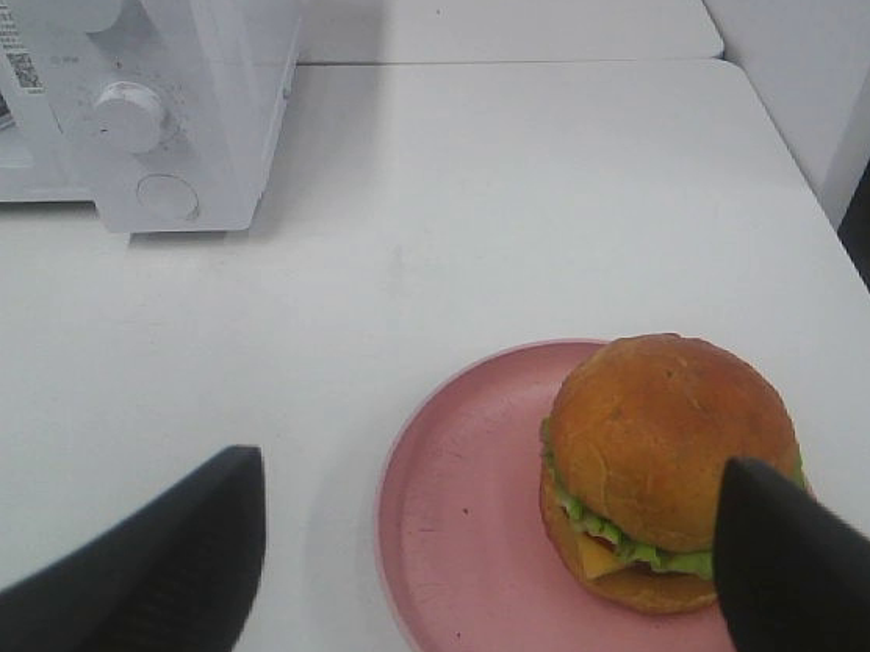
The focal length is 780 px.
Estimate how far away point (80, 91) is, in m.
0.434
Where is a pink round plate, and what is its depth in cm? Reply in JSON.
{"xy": [470, 551], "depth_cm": 36.9}
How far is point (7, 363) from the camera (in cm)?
45.5
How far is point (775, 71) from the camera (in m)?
0.643
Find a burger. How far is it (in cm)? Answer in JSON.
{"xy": [664, 463], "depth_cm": 30.1}
